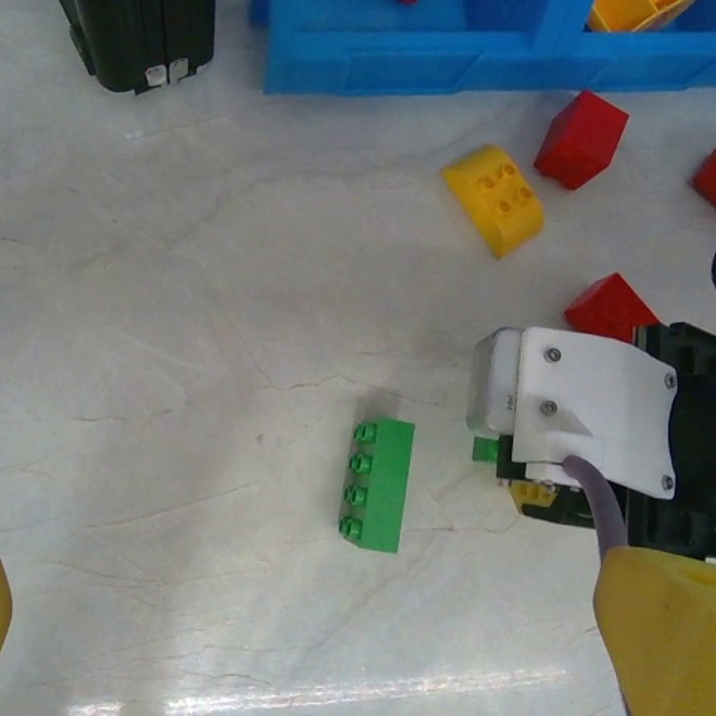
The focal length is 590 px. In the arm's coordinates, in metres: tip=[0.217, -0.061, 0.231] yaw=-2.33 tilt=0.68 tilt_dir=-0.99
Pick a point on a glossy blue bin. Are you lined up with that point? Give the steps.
Glossy blue bin: at (328, 45)
Spot straight below the gripper: (222, 511)
Gap right in the picture ≈ 0.045 m
Gap up in the picture ≈ 0.229 m
Picture right, in the arm's axes = (cos(yaw), sin(yaw)) = (cos(-2.33), sin(-2.33)) = (-0.688, -0.725)
Picture up, in the arm's axes = (-sin(yaw), cos(yaw)) = (0.725, -0.688)
Move = gap right × picture right + gap up × picture up = 0.045 × (-0.688, -0.725) + 0.229 × (0.725, -0.688) = (0.135, -0.190) m
Goal = tip + move = (0.217, -0.061) + (0.135, -0.190) = (0.352, -0.251) m
Length of the move = √(0.135² + (-0.190)²) = 0.233 m
Lined up (within 0.02 m)? 0.233 ≥ 0.02, so no
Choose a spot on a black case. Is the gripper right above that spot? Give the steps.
Black case: at (140, 45)
Spot straight below the gripper: (222, 511)
Gap right in the picture ≈ -0.047 m
Gap up in the picture ≈ 0.219 m
Picture right, in the arm's axes = (cos(yaw), sin(yaw)) = (cos(-2.33), sin(-2.33)) = (-0.688, -0.725)
Picture up, in the arm's axes = (-sin(yaw), cos(yaw)) = (0.725, -0.688)
Move = gap right × picture right + gap up × picture up = -0.047 × (-0.688, -0.725) + 0.219 × (0.725, -0.688) = (0.191, -0.117) m
Goal = tip + move = (0.217, -0.061) + (0.191, -0.117) = (0.408, -0.178) m
Length of the move = √(0.191² + (-0.117)²) = 0.224 m
Lined up (within 0.02 m)? 0.224 ≥ 0.02, so no
